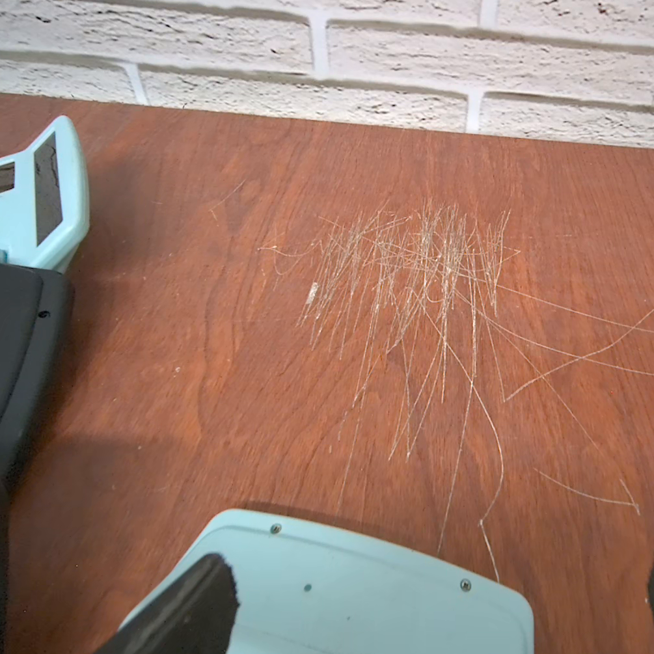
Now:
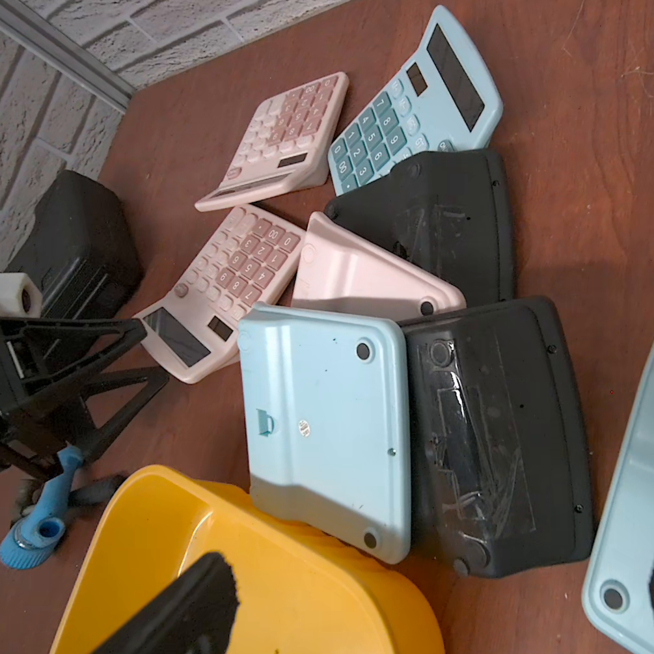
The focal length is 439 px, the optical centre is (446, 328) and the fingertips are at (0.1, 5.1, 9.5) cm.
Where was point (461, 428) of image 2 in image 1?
out of view
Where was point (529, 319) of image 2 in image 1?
out of view
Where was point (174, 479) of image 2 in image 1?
out of view
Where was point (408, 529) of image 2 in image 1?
out of view
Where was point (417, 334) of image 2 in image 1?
out of view
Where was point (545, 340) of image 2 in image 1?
out of view
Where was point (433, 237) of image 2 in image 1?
out of view
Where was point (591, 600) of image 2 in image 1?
out of view
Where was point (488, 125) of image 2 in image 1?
[59, 244]
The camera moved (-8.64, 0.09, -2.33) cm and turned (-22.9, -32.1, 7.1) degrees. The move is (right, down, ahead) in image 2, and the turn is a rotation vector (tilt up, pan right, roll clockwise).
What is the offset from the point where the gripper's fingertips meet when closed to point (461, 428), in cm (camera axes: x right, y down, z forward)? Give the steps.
Match in image 1: out of view, so can't triangulate
Depth by eye: about 19.9 cm
Right of the camera: about 0.7 cm
Down from the camera: about 4.3 cm
From the fingertips = (right, down, depth) - fingertips = (0.7, 4.3, 19.9) - (0.1, 5.1, 9.5) = (0.6, -0.8, 10.4) cm
Would the fingertips close on that exact spot? no
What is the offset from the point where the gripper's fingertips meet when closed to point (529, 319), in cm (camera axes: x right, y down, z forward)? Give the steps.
Match in image 1: out of view, so can't triangulate
Depth by eye: about 20.3 cm
Right of the camera = (x - centre x) * depth / focal length = (529 - 446) * 20.3 / 439 = 3.8 cm
Down from the camera = (y - centre y) * depth / focal length = (319 - 328) * 20.3 / 439 = -0.4 cm
From the fingertips = (right, down, depth) - fingertips = (3.8, -0.4, 20.3) - (0.1, 5.1, 9.5) = (3.7, -5.5, 10.8) cm
Would the fingertips close on that exact spot? no
